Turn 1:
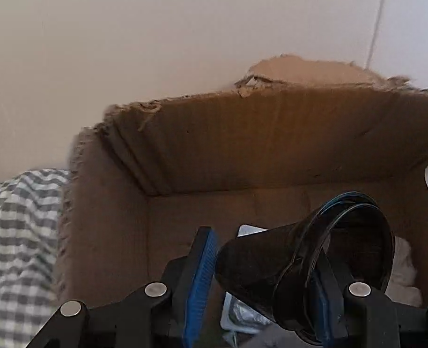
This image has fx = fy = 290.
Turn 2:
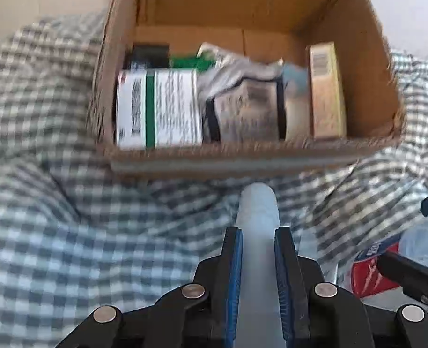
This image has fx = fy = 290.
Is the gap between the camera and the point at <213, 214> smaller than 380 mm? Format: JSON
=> {"answer": true}
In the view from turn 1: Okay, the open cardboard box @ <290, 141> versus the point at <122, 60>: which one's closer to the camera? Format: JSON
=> {"answer": "open cardboard box @ <290, 141>"}
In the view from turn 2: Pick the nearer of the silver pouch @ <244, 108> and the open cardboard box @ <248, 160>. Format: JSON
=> {"answer": "open cardboard box"}
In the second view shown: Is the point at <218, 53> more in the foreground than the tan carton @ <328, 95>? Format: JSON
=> {"answer": false}
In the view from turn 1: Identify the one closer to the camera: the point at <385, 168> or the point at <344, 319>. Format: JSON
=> {"answer": "point at <344, 319>"}
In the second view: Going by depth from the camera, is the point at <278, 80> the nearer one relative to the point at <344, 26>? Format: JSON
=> {"answer": true}
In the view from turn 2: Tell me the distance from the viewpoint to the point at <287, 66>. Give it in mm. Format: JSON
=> {"answer_mm": 320}
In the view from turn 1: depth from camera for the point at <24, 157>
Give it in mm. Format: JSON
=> {"answer_mm": 303}
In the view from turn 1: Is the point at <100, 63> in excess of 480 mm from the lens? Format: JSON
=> {"answer": false}
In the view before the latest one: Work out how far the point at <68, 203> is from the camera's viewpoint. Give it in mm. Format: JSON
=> {"answer_mm": 121}
